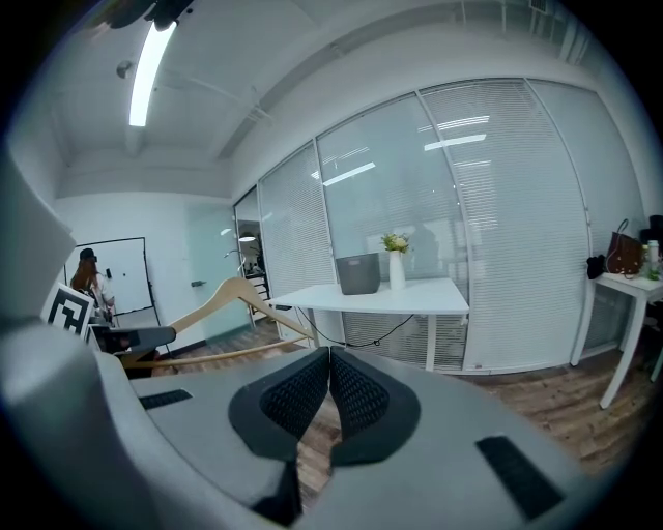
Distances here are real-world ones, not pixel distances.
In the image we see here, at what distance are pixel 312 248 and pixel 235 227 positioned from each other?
194.0cm

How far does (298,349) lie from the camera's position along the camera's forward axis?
5.861 ft

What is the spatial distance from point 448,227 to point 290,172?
1759 mm

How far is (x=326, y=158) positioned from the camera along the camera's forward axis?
55.42 inches

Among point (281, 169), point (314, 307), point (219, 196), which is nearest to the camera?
point (314, 307)

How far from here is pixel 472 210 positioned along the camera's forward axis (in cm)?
82.8

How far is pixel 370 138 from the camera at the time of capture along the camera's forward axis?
114.7cm

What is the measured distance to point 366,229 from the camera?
1280mm

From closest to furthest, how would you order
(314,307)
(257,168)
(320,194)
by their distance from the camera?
(314,307), (320,194), (257,168)

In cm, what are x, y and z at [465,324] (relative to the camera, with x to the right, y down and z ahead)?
(100.8, 43.8, 92.3)

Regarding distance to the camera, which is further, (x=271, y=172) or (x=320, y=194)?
(x=271, y=172)

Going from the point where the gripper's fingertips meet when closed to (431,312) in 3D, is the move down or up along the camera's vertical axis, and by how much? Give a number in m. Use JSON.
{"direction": "down", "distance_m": 0.121}

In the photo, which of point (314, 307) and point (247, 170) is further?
point (247, 170)

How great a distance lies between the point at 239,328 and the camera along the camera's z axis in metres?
2.45

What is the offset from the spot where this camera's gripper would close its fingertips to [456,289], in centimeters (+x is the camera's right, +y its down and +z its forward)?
(65.5, 6.7, 57.7)

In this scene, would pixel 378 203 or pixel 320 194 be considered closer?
pixel 378 203

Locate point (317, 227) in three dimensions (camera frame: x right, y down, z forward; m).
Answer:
(-0.141, -0.397, 1.559)

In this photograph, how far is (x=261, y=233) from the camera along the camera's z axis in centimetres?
211.2

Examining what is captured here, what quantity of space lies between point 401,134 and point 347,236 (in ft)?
3.31

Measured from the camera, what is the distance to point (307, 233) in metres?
1.64

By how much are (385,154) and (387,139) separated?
6.08 inches

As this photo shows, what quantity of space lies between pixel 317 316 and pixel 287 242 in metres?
0.92

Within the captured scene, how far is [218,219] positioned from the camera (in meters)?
2.35

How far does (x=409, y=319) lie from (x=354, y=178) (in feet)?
4.23

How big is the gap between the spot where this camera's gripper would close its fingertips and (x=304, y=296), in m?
1.05

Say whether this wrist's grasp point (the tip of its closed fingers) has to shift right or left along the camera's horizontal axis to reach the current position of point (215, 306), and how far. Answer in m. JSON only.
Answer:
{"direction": "left", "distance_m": 0.210}

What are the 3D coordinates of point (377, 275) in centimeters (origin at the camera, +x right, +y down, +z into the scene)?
(28.8, 6.0, 95.4)
